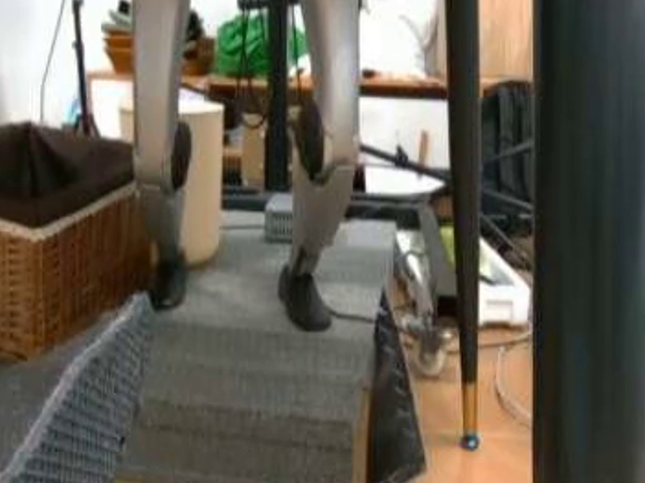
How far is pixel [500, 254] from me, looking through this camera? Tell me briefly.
The camera is separated from pixel [500, 254] by 178 cm.

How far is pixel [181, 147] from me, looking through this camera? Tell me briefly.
The camera is separated from pixel [181, 147] by 103 cm.

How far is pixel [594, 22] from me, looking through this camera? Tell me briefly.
The camera is separated from pixel [594, 22] by 22 cm.

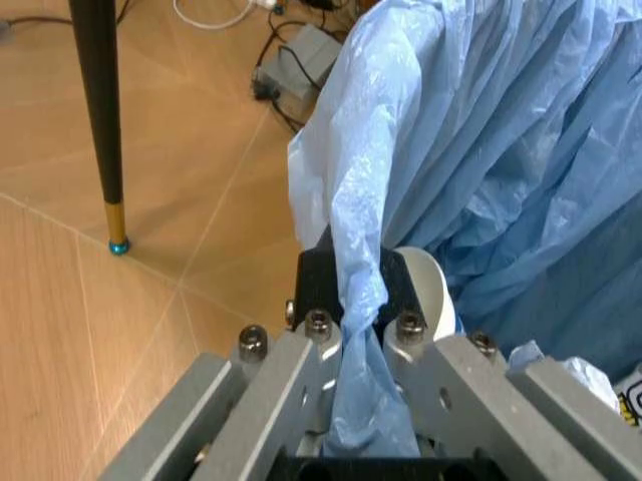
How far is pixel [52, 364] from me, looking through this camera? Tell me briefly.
The camera is separated from pixel [52, 364] by 46 cm.

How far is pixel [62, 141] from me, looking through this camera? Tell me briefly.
The camera is separated from pixel [62, 141] by 63 cm.

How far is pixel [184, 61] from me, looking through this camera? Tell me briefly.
The camera is separated from pixel [184, 61] by 82 cm.

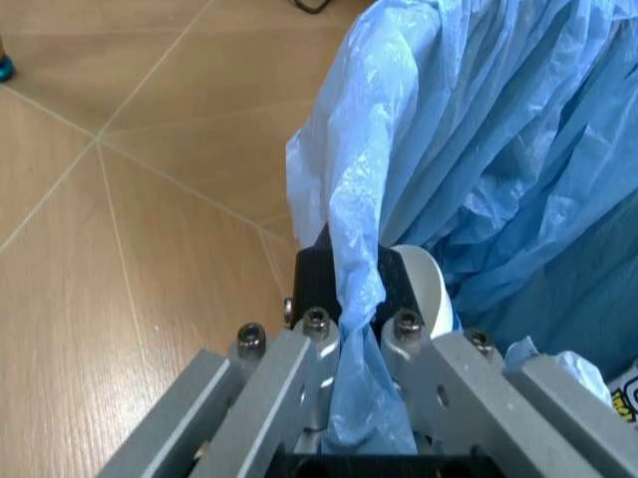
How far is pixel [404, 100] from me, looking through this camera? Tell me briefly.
The camera is separated from pixel [404, 100] by 11 cm.

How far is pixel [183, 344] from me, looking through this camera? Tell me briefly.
The camera is separated from pixel [183, 344] by 29 cm.

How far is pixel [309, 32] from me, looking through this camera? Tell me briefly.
The camera is separated from pixel [309, 32] by 55 cm.

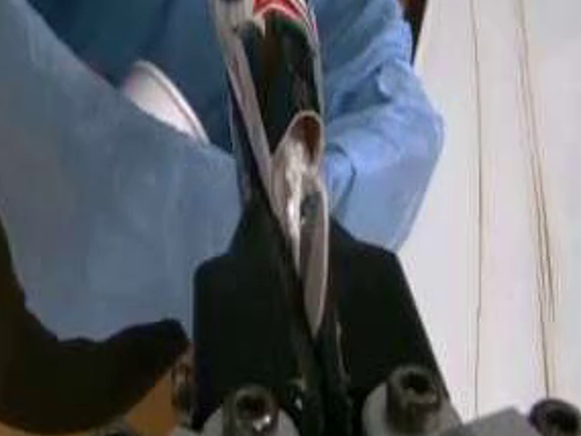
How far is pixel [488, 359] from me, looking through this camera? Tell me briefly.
The camera is separated from pixel [488, 359] by 46 cm.

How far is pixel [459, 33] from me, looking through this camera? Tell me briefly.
The camera is separated from pixel [459, 33] by 54 cm.

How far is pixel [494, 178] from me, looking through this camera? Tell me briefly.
The camera is separated from pixel [494, 178] by 52 cm.

